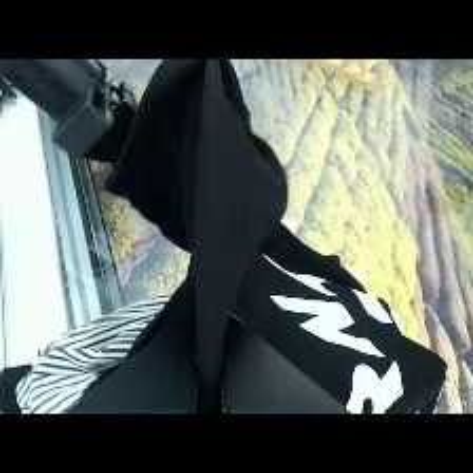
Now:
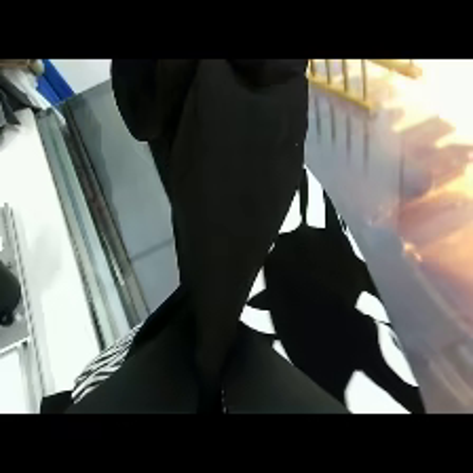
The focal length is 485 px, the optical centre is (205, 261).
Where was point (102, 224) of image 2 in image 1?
[83, 197]
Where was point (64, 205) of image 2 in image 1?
[48, 178]
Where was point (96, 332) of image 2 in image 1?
[64, 303]
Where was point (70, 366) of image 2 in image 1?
[35, 336]
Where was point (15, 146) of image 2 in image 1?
[9, 120]
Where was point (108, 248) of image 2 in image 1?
[86, 220]
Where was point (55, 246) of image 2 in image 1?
[35, 217]
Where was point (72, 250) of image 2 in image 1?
[51, 221]
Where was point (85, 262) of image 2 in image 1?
[62, 234]
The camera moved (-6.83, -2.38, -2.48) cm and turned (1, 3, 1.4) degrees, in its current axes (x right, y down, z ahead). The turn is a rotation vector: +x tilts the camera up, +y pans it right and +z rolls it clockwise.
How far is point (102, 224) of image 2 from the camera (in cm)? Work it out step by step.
In image 1: (83, 197)
Lens distortion: small
With the camera's turn undone = (83, 197) rotated by (-1, -3, -1.4) degrees = (54, 208)
Shift in x = 54 - 102 = -48 px
Pixels from centre = 54 - 205 = -151 px
Depth = (focal length × move right - pixels from centre × move ahead) / shift = (485 × (-6.83) - (-151) × (-2.48)) / (-48) = (-3312.55 - 374.48) / (-48) = -3687.03 / (-48) = 76.8 cm
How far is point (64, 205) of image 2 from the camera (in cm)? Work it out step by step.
In image 1: (48, 178)
Lens distortion: small
With the camera's turn undone = (48, 178) rotated by (-1, -3, -1.4) degrees = (18, 189)
Shift in x = 18 - 64 = -46 px
Pixels from centre = 18 - 205 = -187 px
Depth = (focal length × move right - pixels from centre × move ahead) / shift = (485 × (-6.83) - (-187) × (-2.48)) / (-46) = (-3312.55 - 463.76) / (-46) = -3776.31 / (-46) = 82.1 cm
